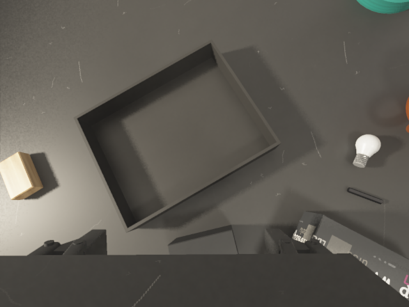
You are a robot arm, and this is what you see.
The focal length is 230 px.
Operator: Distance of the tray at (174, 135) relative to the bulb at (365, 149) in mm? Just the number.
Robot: 214
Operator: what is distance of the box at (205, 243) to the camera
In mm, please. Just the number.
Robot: 218
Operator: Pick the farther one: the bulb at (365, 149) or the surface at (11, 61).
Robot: surface at (11, 61)
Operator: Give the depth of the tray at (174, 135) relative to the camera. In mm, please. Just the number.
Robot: 283
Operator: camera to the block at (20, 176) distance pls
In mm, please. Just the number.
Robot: 276
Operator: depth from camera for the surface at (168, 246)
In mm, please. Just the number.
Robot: 220
